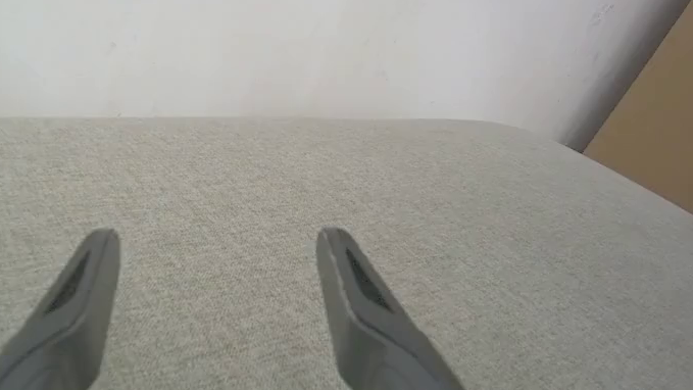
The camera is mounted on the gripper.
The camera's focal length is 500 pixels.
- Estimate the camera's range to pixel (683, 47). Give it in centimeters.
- 89.1 centimeters
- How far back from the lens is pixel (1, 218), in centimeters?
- 16.8 centimeters
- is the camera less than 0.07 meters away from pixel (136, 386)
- No
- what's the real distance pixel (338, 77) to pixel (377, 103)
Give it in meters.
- 0.088 meters
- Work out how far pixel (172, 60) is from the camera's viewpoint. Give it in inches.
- 16.8 inches
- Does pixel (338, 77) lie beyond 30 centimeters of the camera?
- Yes
